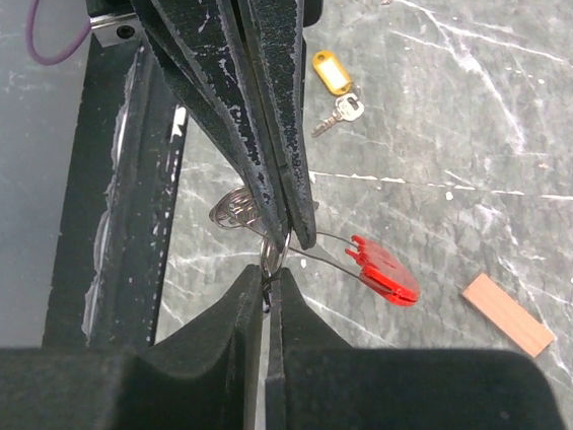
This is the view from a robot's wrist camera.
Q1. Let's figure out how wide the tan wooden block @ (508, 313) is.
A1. 2.7 cm

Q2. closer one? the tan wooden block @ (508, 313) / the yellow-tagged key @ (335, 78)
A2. The tan wooden block

